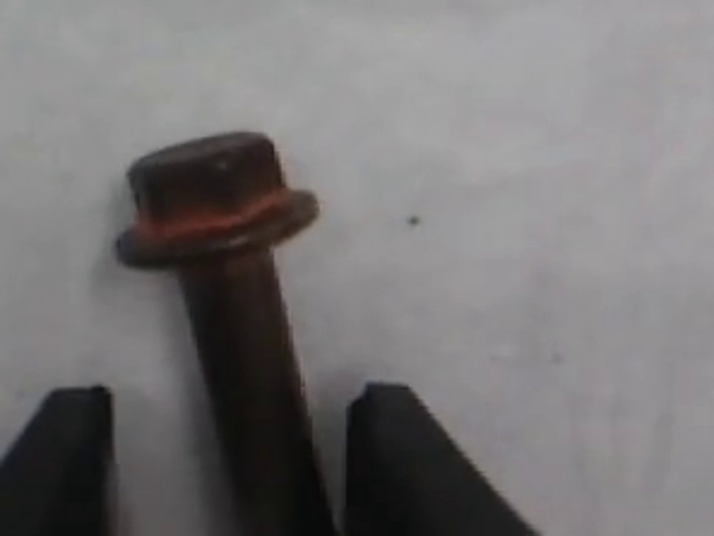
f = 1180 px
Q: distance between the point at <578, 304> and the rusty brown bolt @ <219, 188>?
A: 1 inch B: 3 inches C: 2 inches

C

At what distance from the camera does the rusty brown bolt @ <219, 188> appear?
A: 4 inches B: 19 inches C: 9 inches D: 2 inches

A

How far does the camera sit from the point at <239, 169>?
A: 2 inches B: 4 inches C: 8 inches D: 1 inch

B

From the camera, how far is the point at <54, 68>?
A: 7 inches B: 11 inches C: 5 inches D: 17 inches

C

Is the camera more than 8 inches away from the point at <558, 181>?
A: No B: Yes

A

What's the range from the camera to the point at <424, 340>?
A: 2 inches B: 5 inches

B

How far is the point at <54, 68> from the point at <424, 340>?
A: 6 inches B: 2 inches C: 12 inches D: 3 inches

B

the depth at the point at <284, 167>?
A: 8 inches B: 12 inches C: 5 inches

C

